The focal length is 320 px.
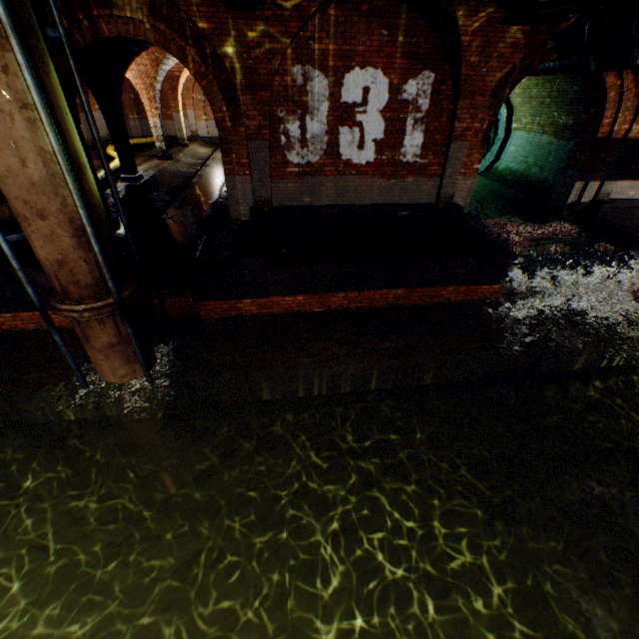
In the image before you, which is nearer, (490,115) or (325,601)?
(325,601)

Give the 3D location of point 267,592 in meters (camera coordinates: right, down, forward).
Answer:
(-1.07, 5.58, 6.52)

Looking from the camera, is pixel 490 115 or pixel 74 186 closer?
pixel 74 186

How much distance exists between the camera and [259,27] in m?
5.80

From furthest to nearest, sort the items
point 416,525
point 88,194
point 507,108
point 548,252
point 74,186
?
point 507,108
point 548,252
point 416,525
point 88,194
point 74,186

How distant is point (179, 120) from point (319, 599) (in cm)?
2365

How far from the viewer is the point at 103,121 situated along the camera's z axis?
20.0m

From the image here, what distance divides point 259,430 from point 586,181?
39.3ft

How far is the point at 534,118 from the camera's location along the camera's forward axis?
11.4 m

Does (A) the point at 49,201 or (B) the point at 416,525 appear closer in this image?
(A) the point at 49,201

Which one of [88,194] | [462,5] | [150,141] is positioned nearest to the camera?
[88,194]

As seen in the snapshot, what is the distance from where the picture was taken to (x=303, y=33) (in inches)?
260

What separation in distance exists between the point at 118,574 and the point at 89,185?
7.79 meters

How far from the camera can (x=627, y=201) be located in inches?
387

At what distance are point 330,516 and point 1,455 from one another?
863 centimetres

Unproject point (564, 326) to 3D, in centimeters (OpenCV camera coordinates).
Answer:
(729, 22, 950)

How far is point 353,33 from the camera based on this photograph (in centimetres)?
672

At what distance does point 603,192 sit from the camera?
945 centimetres

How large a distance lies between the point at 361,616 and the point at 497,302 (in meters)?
7.82

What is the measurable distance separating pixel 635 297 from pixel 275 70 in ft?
37.0

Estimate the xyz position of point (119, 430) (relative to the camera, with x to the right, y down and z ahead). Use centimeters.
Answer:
(-550, 306, 878)

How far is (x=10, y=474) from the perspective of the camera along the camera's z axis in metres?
8.02

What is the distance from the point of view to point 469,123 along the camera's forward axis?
780cm
